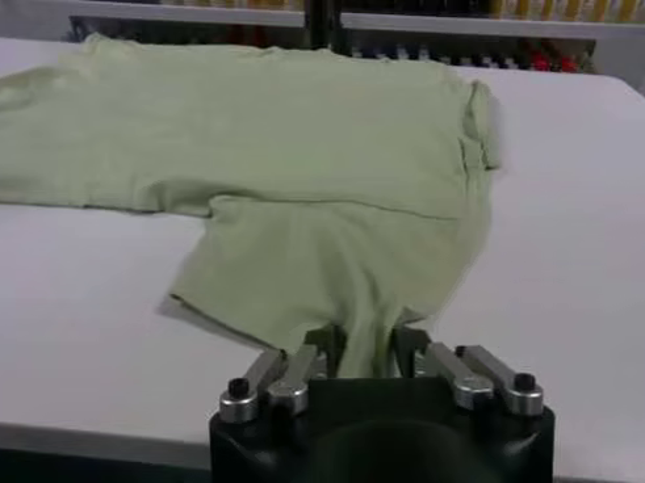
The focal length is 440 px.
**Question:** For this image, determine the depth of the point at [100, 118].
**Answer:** Approximately 18.1 in.

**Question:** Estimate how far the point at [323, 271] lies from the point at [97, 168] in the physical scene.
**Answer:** Approximately 9.3 in.

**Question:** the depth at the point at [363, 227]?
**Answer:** Approximately 11.6 in.

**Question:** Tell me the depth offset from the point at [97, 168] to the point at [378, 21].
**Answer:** Approximately 32.8 in.

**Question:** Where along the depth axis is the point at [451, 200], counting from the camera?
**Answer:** Approximately 13.0 in.

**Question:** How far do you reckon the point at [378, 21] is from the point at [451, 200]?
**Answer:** Approximately 41.7 in.

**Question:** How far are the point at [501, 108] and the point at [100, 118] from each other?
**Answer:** Approximately 16.9 in.

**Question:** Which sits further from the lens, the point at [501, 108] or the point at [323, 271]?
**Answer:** The point at [501, 108].

